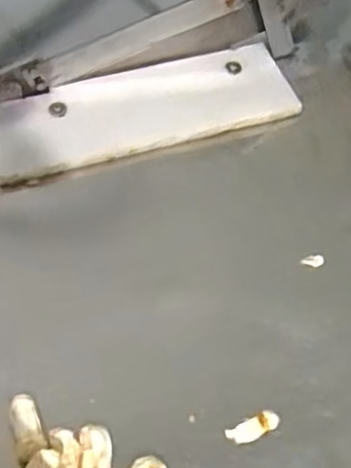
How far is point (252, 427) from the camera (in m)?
0.504
